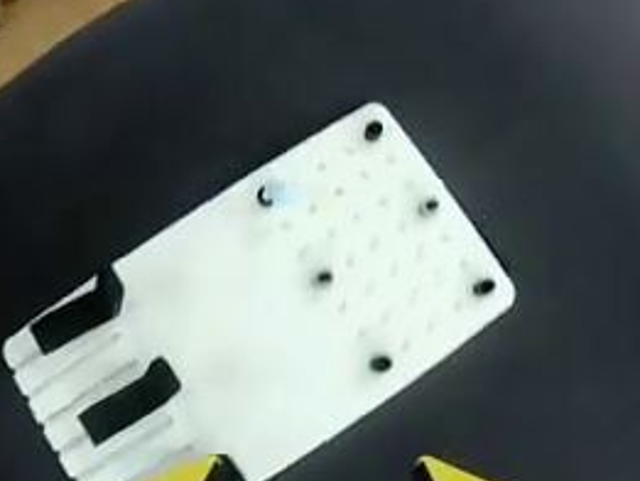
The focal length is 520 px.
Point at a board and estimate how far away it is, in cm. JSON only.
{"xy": [320, 344], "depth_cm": 30.4}
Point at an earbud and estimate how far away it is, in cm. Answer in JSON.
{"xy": [266, 195], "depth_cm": 30.3}
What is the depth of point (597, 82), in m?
0.36
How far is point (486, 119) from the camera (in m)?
0.35
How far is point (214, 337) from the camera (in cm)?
29.9
